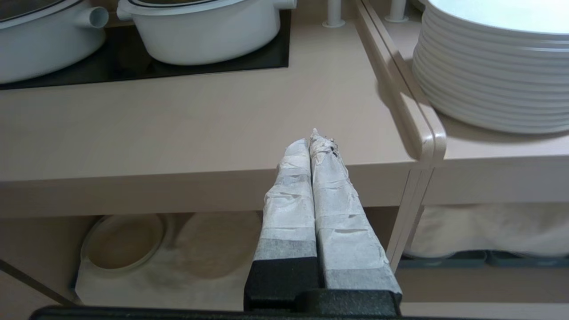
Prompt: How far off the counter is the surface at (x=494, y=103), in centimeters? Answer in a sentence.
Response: Its height is 4.4 centimeters.

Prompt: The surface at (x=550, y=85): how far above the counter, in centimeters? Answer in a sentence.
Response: It's 7.1 centimeters up.

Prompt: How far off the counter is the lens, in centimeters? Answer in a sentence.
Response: It's 25.4 centimeters up.

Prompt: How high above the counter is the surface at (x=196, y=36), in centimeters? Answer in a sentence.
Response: It's 6.4 centimeters up.

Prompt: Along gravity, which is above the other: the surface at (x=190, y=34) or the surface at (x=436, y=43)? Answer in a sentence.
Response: The surface at (x=436, y=43) is higher.

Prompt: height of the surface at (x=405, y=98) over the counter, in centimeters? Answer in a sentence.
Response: Its height is 2.6 centimeters.

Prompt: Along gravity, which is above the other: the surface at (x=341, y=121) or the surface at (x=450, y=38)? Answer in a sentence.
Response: The surface at (x=450, y=38) is higher.

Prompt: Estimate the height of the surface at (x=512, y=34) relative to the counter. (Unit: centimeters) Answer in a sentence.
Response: It's 12.1 centimeters up.

